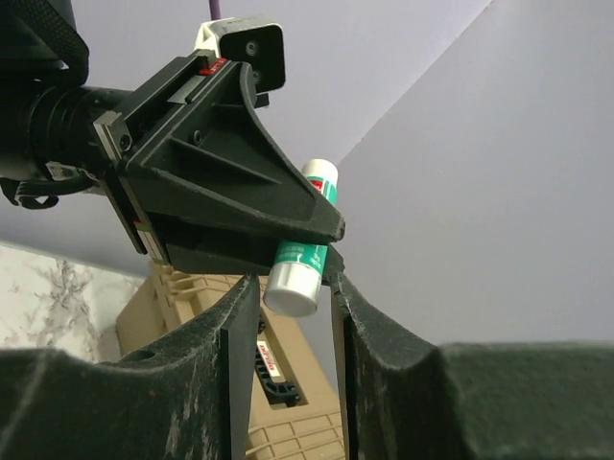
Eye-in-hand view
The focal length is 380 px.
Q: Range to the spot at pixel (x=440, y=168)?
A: 70.6 centimetres
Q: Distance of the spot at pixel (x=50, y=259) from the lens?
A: 64.9 centimetres
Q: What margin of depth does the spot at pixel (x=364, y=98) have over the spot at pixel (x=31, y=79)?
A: 58.2 centimetres
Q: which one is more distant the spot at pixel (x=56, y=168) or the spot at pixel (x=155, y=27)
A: The spot at pixel (x=155, y=27)
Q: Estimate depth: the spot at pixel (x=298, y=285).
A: 12.9 centimetres
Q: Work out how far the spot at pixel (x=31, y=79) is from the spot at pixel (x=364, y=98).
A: 66.5 centimetres
